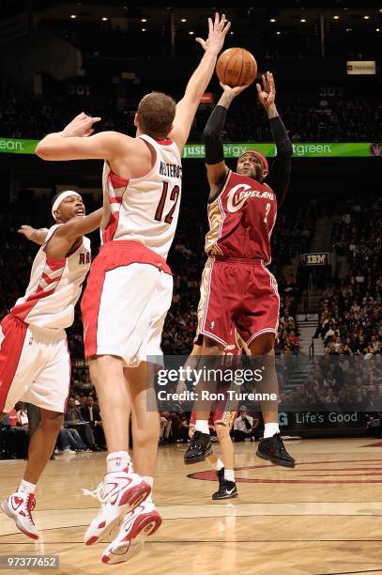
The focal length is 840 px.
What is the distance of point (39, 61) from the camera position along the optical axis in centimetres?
3391

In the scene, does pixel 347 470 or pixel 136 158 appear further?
pixel 347 470

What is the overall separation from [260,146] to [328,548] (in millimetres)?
25055

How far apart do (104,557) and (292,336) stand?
18870 millimetres

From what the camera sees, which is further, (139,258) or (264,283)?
(264,283)

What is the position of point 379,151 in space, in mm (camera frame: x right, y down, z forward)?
(6689, -4808, 29734)

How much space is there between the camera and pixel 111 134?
14.0 ft

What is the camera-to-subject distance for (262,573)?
4.54 meters

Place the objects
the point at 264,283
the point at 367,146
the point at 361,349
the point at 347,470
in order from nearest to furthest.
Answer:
the point at 264,283 → the point at 347,470 → the point at 361,349 → the point at 367,146

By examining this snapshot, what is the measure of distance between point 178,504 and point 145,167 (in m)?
4.36

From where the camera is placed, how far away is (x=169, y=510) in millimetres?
7309

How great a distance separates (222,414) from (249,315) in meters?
1.31

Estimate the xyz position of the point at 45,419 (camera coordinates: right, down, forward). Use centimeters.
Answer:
(-106, 96, 611)

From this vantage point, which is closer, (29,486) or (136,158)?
(136,158)

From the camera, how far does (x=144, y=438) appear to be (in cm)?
447

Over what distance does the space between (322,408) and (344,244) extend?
35.8 feet

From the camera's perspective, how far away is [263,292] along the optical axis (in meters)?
6.84

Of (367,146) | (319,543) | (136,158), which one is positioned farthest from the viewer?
(367,146)

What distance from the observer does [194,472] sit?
11.8m

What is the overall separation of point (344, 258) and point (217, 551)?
24.7m

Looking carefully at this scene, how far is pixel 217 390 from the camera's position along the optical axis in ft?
23.5

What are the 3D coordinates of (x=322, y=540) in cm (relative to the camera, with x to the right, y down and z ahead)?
(86, 166, 549)

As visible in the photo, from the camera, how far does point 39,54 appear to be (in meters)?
34.0
